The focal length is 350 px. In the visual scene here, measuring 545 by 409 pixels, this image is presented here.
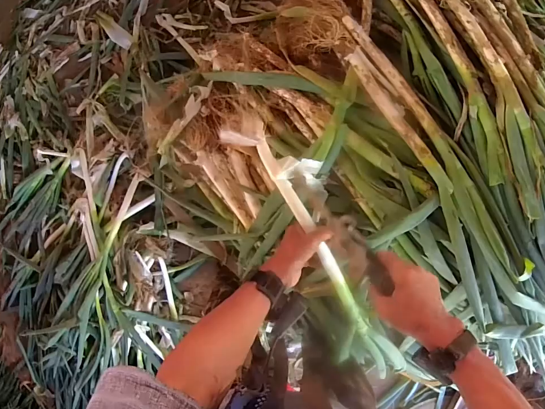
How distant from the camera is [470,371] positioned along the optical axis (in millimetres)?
330

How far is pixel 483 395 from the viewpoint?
0.303m

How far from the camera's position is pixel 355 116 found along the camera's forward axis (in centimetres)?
61.2

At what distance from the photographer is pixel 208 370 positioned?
1.118 feet

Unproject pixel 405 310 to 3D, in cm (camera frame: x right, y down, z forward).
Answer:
(16.8, 13.6, 40.8)

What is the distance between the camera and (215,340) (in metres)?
0.370

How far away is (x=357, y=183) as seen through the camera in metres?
0.620

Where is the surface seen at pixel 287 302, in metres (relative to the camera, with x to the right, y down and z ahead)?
(0.019, 0.140, 0.488)

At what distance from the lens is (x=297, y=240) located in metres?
0.527

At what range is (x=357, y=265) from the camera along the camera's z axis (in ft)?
1.483

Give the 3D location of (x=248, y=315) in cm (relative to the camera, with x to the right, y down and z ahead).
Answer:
(-3.4, 14.0, 43.0)

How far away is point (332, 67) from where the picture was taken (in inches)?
25.02
